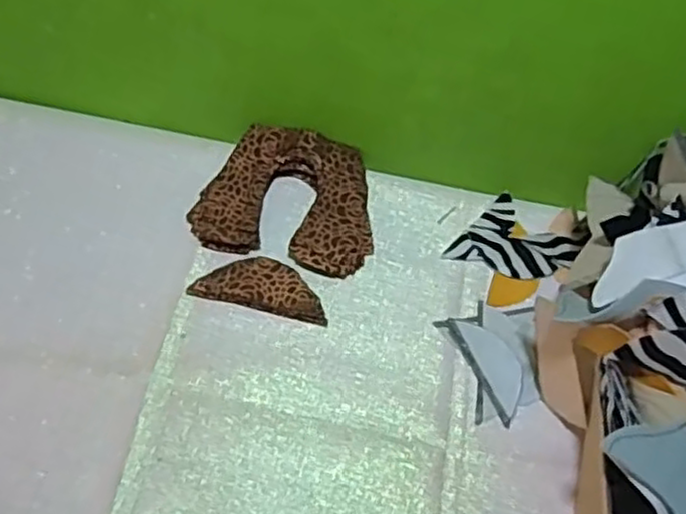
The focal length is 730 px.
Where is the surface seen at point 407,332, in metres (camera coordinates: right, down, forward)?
(0.060, 0.070, 0.675)

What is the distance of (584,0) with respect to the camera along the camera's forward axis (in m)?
0.55

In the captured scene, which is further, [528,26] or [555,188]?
[555,188]

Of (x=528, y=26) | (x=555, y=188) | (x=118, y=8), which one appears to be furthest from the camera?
(x=555, y=188)

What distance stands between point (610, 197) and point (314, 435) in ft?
1.07

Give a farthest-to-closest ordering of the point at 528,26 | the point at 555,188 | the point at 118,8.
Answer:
the point at 555,188 > the point at 118,8 > the point at 528,26

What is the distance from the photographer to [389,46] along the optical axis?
0.63 meters

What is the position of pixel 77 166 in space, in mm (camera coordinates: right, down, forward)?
(-273, -93, 746)

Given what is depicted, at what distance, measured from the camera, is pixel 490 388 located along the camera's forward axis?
64.8cm

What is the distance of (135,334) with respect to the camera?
65.3 cm

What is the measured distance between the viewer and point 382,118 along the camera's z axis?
704 mm

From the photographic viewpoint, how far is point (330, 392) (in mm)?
642

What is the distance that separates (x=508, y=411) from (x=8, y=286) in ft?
1.55

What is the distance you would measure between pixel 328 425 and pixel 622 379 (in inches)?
9.61

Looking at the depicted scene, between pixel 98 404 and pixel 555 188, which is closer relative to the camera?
pixel 98 404

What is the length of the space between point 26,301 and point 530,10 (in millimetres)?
509

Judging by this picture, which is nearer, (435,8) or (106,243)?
(435,8)

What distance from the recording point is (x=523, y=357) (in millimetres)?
664

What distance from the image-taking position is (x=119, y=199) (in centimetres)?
73.1

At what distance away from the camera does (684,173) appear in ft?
1.82

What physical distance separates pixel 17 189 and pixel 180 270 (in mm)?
196

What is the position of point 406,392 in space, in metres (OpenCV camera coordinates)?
(0.056, 0.121, 0.647)

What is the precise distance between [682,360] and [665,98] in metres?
0.23
